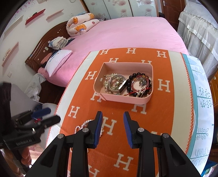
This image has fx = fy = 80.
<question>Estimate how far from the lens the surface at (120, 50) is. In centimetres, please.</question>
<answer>40.4 cm or so.</answer>
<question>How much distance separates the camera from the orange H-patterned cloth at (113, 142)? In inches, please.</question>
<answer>About 7.9 in.</answer>
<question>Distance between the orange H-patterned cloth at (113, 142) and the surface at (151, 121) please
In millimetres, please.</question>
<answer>That's roughly 120 mm.</answer>
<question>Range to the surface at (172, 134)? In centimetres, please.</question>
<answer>Approximately 15.4 cm.</answer>
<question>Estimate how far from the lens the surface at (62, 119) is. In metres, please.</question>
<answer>Depth: 0.297 m.</answer>
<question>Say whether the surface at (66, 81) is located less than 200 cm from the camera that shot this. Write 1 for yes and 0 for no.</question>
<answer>1</answer>
